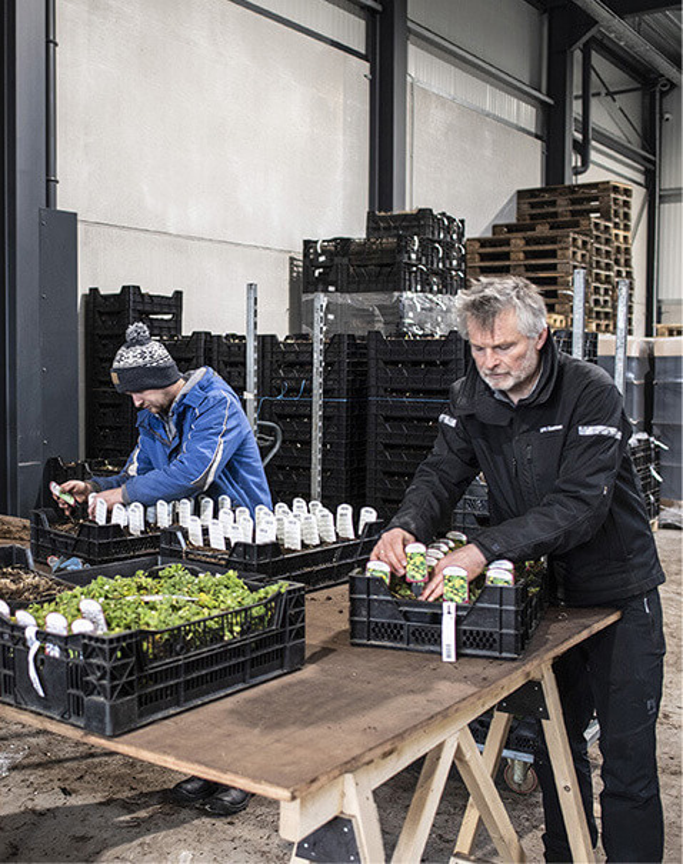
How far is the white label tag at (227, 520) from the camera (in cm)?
350.8
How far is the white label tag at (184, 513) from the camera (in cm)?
367.8
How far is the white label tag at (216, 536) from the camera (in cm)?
340.6
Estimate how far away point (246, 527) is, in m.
3.338
